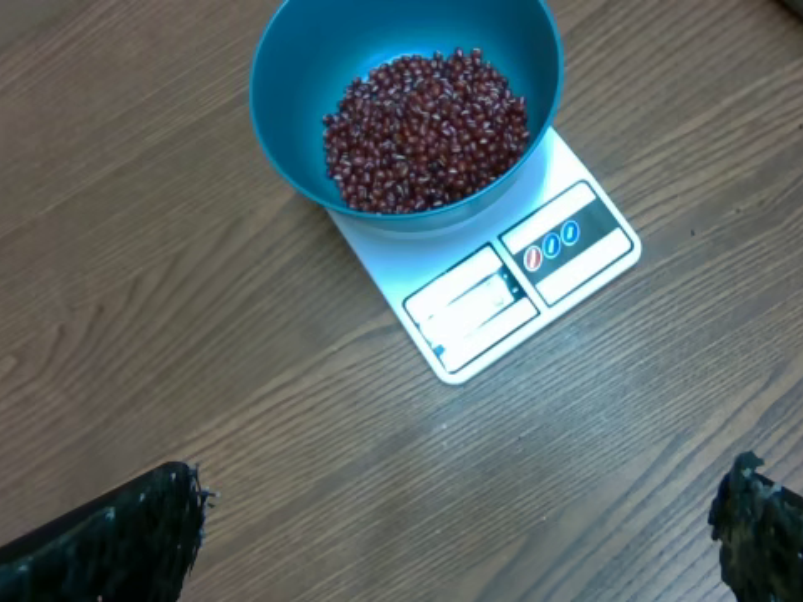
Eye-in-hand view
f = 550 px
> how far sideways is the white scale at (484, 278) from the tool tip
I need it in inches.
Maybe 0.5 inches right.
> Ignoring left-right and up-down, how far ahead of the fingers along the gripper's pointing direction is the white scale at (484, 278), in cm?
Looks like 24.3 centimeters.
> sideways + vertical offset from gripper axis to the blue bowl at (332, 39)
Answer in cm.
Go 8.2 centimeters left and 7.1 centimeters up.
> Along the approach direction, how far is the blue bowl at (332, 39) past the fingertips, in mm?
The blue bowl at (332, 39): 301 millimeters.
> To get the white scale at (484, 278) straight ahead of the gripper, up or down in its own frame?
It's down.
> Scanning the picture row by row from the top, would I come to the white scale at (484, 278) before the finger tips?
Yes.
